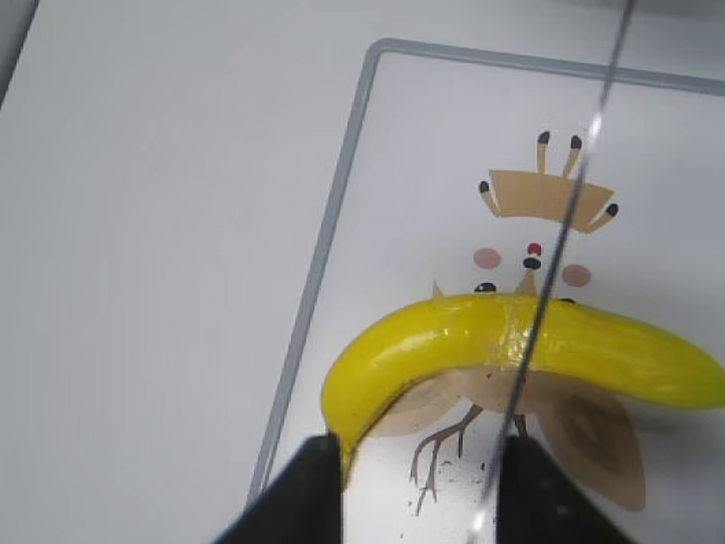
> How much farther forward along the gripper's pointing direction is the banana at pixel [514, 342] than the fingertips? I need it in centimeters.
Roughly 16.8 cm.
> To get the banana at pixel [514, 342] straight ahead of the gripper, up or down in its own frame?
Move down.
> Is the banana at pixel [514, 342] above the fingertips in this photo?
Yes.
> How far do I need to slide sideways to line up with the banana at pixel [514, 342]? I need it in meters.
0.044 m to the right, roughly.
